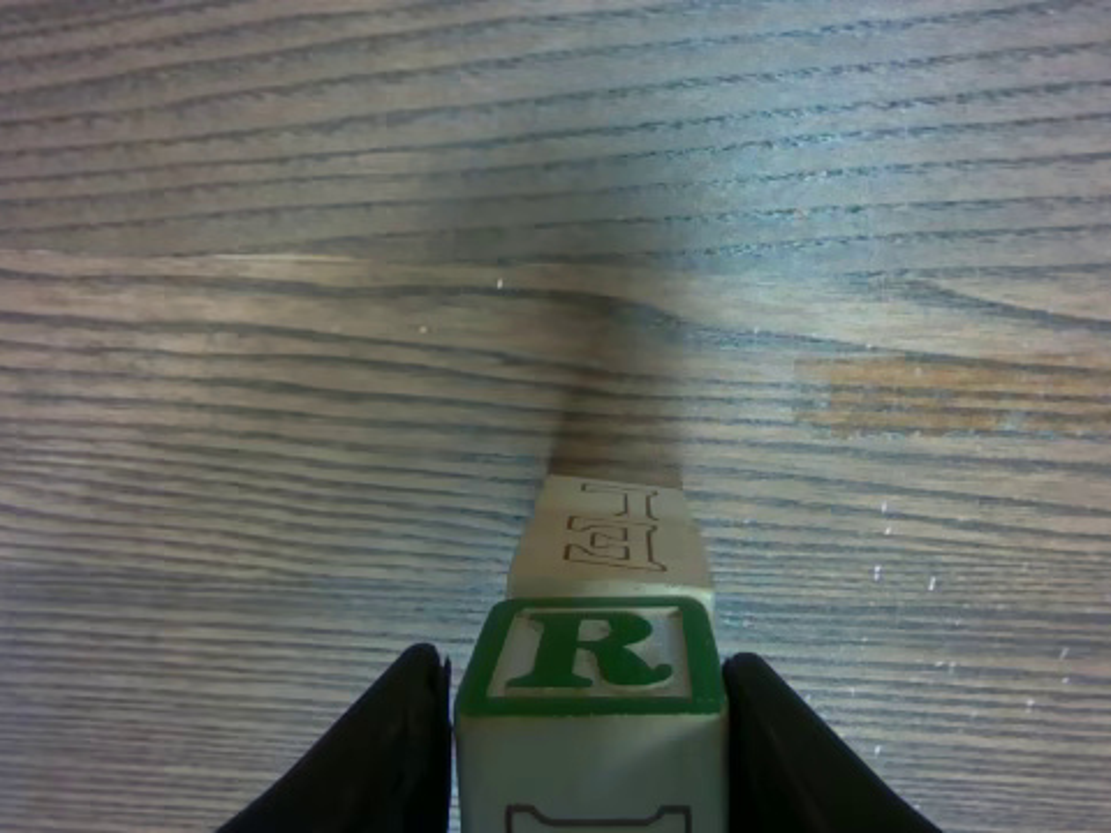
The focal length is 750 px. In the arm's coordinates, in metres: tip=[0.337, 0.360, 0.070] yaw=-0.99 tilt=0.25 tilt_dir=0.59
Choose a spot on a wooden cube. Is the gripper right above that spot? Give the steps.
Wooden cube: at (591, 706)
Where the gripper would land: (600, 688)
Gap right in the picture ≈ -0.001 m
Gap up in the picture ≈ 0.006 m, after correcting for the viewing angle (in raw pixels, the point is below the landing spot)
Picture right, in the arm's axes = (cos(yaw), sin(yaw)) = (cos(-0.99), sin(-0.99)) = (0.549, -0.836)
Picture up, in the arm's axes = (-sin(yaw), cos(yaw)) = (0.836, 0.549)
Move = gap right × picture right + gap up × picture up = -0.001 × (0.549, -0.836) + 0.006 × (0.836, 0.549) = (0.004, 0.004) m
Target = tip + move = (0.337, 0.360) + (0.004, 0.004) = (0.341, 0.364) m
Distance to move = √(0.004² + 0.004²) = 0.006 m
Lined up (within 0.02 m)? 0.006 < 0.02, so yes
